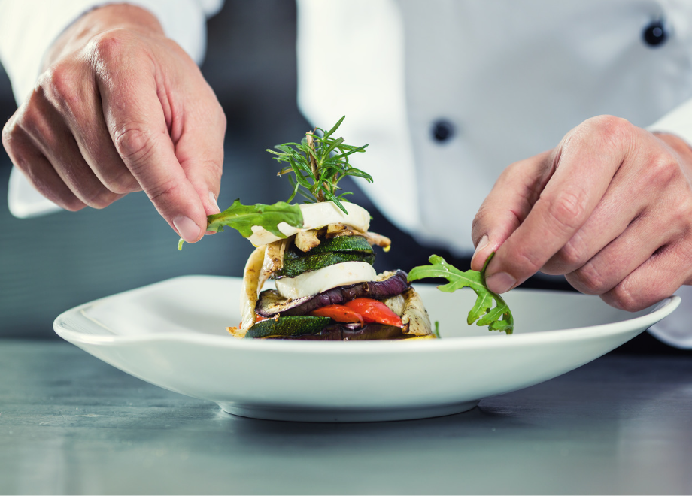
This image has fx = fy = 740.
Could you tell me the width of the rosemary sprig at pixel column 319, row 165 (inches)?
1.8 inches
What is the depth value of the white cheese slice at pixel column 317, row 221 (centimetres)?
35.3 centimetres
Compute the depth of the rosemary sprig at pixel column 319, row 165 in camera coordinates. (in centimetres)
37.5 centimetres
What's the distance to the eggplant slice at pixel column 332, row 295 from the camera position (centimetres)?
35.5 centimetres
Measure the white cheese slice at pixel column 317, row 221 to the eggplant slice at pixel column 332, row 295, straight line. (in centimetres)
3.6 centimetres
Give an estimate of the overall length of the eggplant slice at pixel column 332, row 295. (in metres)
0.076 metres
